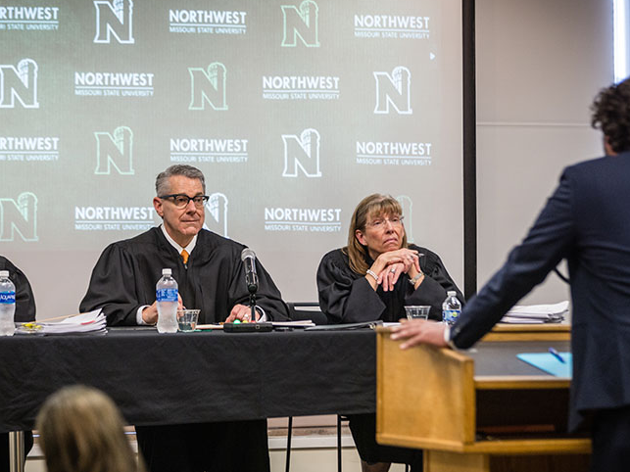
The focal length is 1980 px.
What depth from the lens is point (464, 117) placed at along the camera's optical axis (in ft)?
38.0

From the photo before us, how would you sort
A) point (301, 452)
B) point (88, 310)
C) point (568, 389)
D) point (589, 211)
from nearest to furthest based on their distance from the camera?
point (589, 211) < point (568, 389) < point (88, 310) < point (301, 452)

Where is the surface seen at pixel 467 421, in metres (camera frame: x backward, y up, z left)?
(-4.70, -0.44, -0.36)

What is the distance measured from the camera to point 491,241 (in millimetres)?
11947

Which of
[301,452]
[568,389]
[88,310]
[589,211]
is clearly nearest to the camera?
[589,211]

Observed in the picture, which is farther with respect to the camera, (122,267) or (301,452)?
(301,452)

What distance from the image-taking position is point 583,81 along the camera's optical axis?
39.8 feet

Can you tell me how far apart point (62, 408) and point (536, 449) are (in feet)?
5.95

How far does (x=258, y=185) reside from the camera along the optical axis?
1118 centimetres

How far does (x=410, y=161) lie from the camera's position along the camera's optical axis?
1141 cm

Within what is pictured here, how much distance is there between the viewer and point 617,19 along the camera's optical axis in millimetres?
12267

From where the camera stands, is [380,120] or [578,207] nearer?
[578,207]

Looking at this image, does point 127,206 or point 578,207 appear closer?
point 578,207

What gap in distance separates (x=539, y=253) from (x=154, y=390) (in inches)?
102

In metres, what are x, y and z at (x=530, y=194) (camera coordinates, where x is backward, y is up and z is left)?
(-12.04, 0.25, -1.31)

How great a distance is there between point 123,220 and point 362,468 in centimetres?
209

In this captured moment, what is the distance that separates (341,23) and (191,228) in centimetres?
279

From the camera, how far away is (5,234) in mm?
10783

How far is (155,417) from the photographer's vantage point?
22.1 feet

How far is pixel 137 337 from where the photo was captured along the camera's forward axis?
6.72 metres

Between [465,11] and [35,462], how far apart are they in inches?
146

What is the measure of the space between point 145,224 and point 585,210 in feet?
22.1

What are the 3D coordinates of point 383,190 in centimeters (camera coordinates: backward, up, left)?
(-1136, 26, -39)
